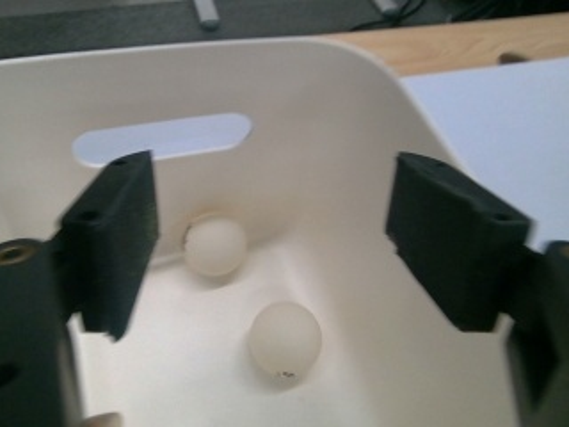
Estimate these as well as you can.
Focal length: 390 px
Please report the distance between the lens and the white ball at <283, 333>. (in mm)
221 mm
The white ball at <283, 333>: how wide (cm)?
4.1 cm
